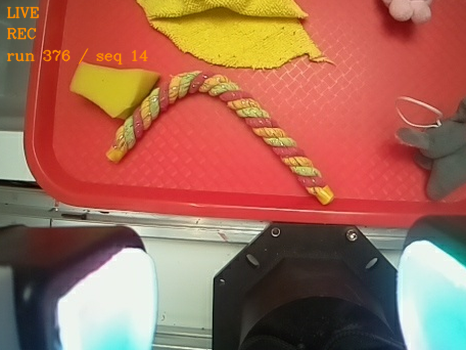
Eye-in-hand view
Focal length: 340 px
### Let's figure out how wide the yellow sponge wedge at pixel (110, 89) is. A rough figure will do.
39 millimeters

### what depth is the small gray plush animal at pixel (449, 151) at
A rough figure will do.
246 millimeters

